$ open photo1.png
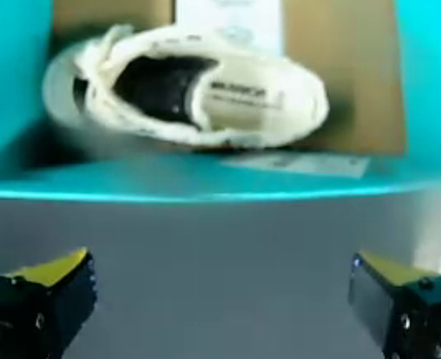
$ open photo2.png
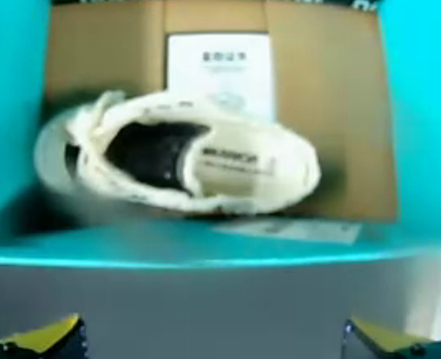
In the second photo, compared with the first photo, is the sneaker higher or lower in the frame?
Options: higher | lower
lower
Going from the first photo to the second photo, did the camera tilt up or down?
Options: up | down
up
